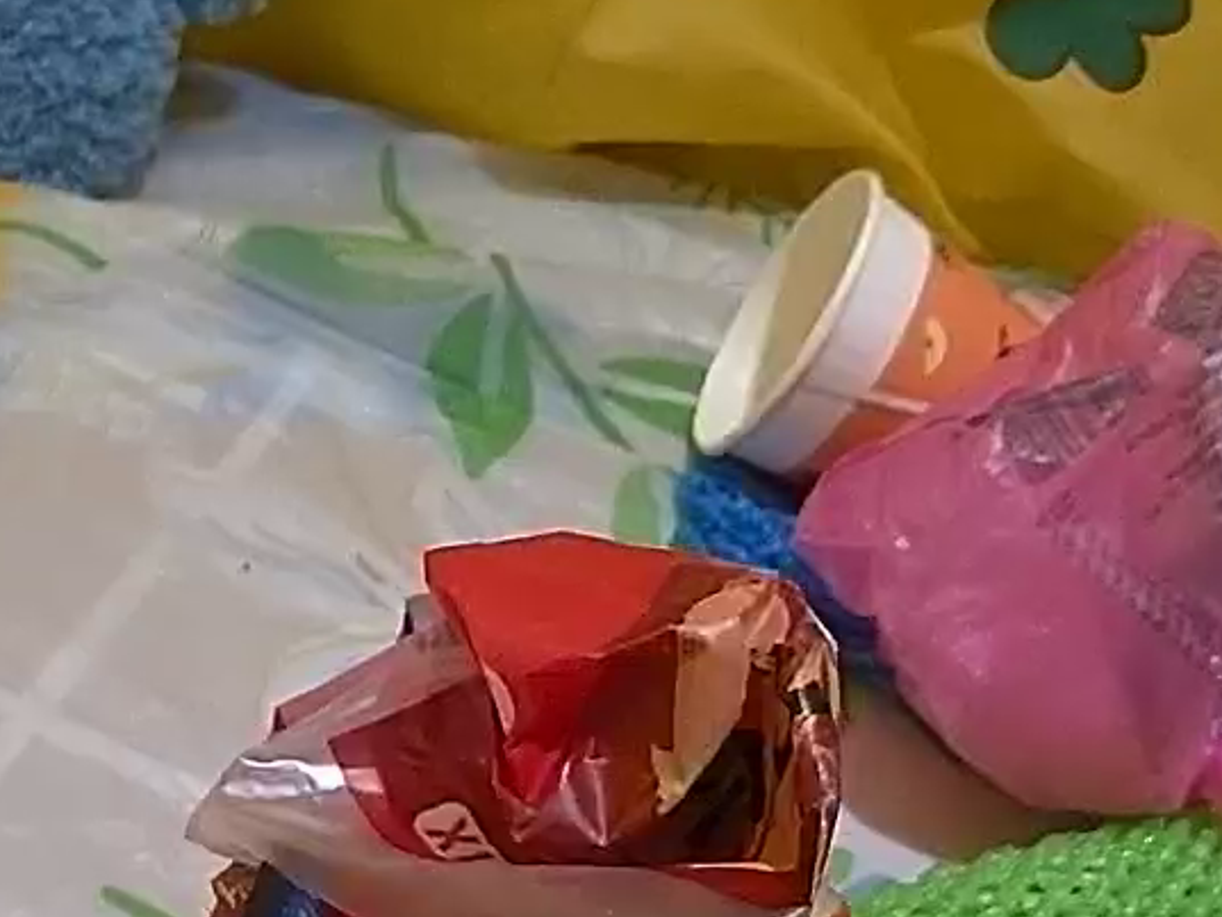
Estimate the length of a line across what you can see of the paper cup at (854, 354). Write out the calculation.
Actual span ≈ 6.2 cm
Edges: (762, 474), (940, 244)
Apparent span = √((940 − 762)² + (474 − 244)²) = 291 px
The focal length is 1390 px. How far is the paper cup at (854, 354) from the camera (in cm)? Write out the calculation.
Depth = focal length × actual span / apparent span = 1390 × 6.2 / 291 = 29.6 cm
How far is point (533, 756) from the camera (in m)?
0.106
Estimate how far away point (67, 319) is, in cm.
26.9
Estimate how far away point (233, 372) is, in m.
0.279
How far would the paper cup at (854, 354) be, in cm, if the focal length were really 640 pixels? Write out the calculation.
Depth = focal length × actual span / apparent span = 640 × 6.2 / 291 = 13.6 cm
